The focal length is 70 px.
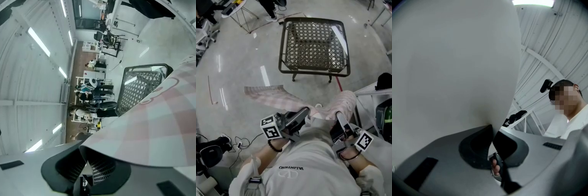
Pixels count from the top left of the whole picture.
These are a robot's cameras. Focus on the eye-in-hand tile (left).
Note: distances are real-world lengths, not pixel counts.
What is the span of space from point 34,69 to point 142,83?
300.3 cm

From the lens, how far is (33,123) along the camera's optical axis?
1.919 meters

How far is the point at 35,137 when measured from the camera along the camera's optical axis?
77.19 inches

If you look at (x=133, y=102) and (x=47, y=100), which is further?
(x=47, y=100)

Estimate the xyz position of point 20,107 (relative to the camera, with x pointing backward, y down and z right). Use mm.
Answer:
(-1363, 218, -2201)

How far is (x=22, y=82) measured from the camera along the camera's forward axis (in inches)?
56.95

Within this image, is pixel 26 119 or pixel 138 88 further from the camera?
pixel 26 119

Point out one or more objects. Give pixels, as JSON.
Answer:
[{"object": "checked fabric", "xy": [184, 121]}]

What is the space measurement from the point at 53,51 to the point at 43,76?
5.155 ft

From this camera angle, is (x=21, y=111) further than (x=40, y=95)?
No

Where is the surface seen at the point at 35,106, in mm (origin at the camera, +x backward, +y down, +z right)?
(-2104, 293, -2308)

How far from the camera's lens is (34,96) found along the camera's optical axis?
2.005 meters

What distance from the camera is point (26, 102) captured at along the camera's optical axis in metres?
1.505

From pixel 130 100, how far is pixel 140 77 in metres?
0.267

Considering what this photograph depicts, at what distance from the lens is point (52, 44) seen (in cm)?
271.6

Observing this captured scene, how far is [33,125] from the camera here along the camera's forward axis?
6.261ft

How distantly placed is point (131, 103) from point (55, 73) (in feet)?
13.607

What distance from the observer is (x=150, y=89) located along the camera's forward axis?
1.791ft
